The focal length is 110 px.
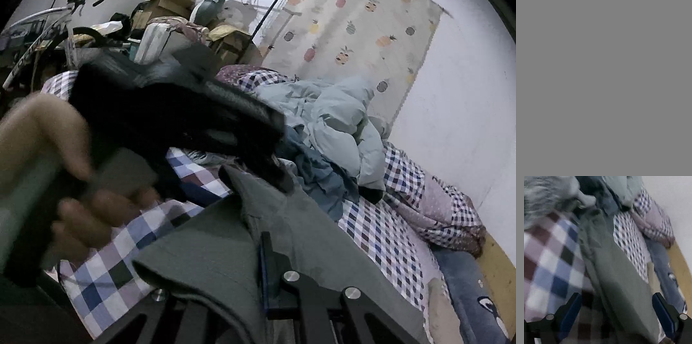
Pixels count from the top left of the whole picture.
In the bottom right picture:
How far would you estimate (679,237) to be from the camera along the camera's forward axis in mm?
1365

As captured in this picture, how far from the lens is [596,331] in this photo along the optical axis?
14.7 cm

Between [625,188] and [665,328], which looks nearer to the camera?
[665,328]

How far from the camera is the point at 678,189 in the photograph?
1.034 m

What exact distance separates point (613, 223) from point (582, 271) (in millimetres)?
288

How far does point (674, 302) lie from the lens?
0.728 m

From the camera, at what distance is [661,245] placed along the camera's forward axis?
47.91 inches

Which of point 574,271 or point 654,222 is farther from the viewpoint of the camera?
point 654,222

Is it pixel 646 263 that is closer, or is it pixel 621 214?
pixel 621 214

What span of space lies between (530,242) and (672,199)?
5.387ft

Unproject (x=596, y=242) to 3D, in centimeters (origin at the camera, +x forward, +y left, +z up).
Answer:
(19.1, 2.1, 3.0)

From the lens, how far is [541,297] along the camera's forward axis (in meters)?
0.100

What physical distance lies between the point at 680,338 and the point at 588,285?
147 millimetres

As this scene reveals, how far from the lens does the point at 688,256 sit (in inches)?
46.14

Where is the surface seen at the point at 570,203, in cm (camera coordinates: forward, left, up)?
(20.0, 7.7, 11.4)

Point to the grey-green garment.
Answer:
(618,276)

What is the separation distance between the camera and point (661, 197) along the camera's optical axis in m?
1.175

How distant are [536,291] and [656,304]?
0.401 feet
